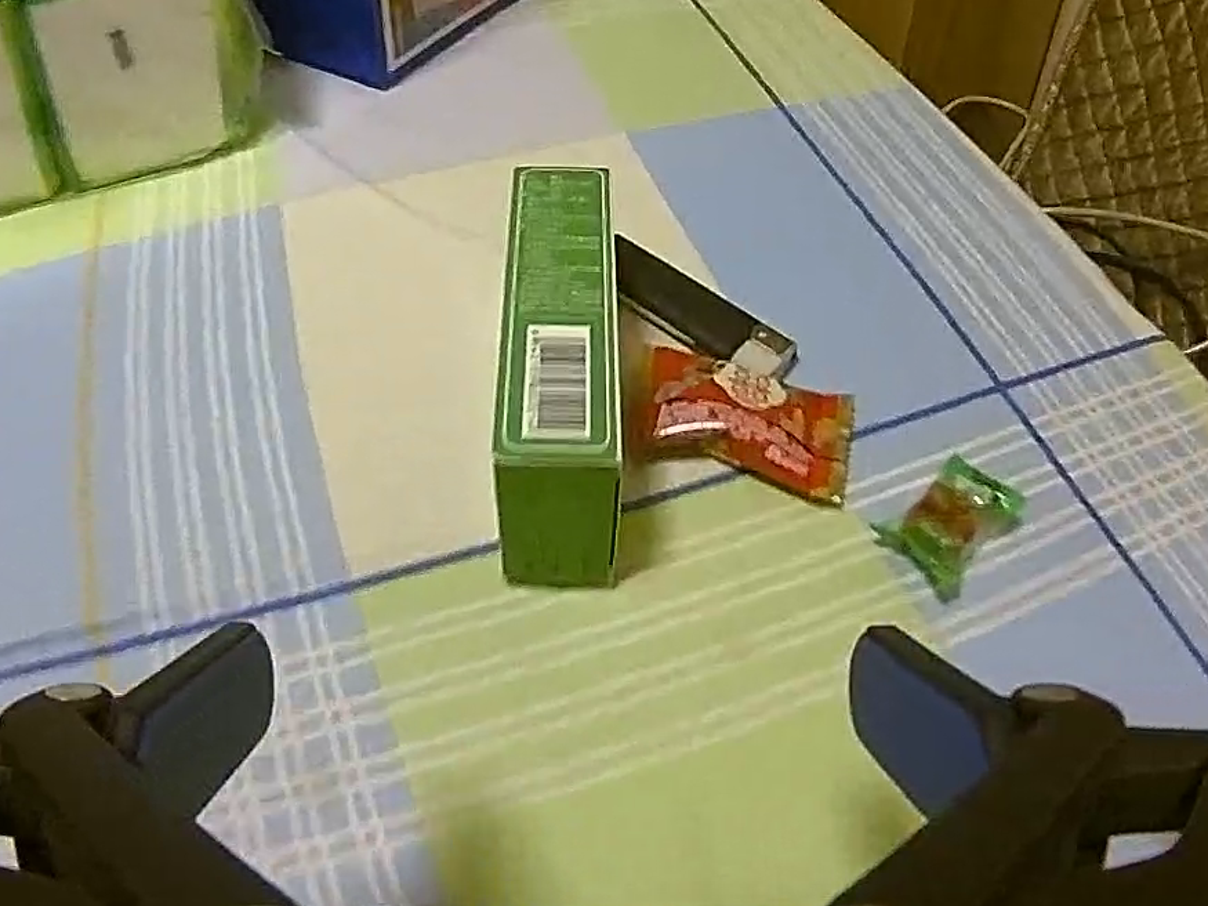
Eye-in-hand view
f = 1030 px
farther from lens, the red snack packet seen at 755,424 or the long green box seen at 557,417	The red snack packet.
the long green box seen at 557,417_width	1.2 inches.
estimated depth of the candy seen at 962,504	11.2 inches.
